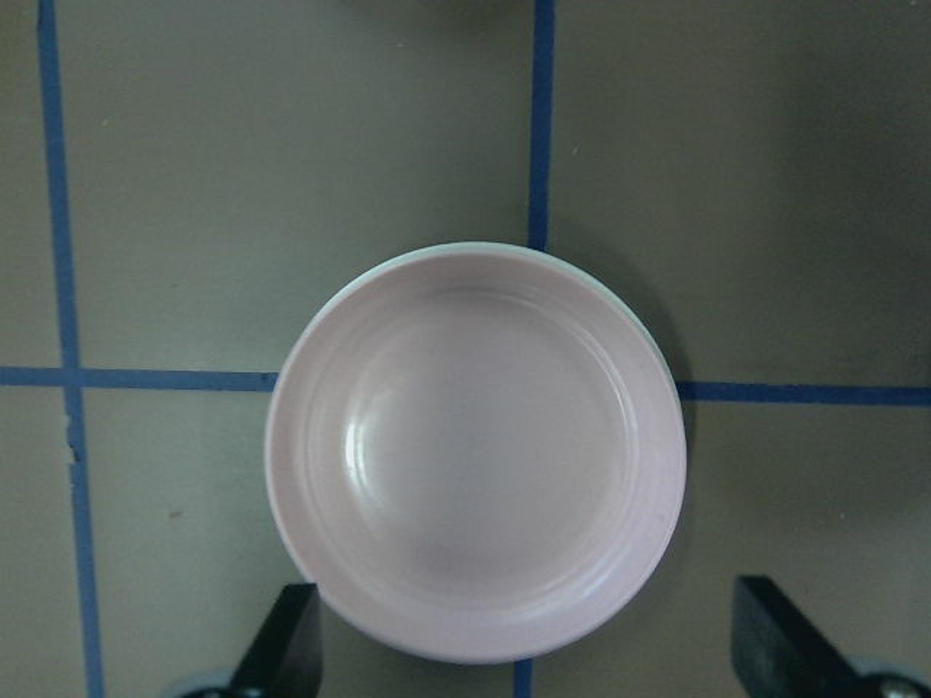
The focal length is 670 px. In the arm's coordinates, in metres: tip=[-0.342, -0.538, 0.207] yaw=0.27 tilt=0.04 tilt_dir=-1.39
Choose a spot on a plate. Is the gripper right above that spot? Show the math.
Plate: pixel (476, 442)
Going straight down, the gripper lands at: (493, 401)
Error right in the picture: about -0.010 m
Error up in the picture: about -0.023 m
Picture right, in the arm's axes = (cos(yaw), sin(yaw)) = (cos(0.27), sin(0.27)) = (0.964, 0.267)
Picture up, in the arm's axes = (-sin(yaw), cos(yaw)) = (-0.267, 0.964)
Move = error right * picture right + error up * picture up = -0.010 * (0.964, 0.267) + (-0.023) * (-0.267, 0.964) = (-0.003, -0.025) m
Target = tip + move = (-0.342, -0.538) + (-0.003, -0.025) = (-0.345, -0.563) m
Length of the move = sqrt((-0.003)^2 + (-0.025)^2) = 0.025 m
Lined up (within 0.02 m)? 0.025 >= 0.02, so no
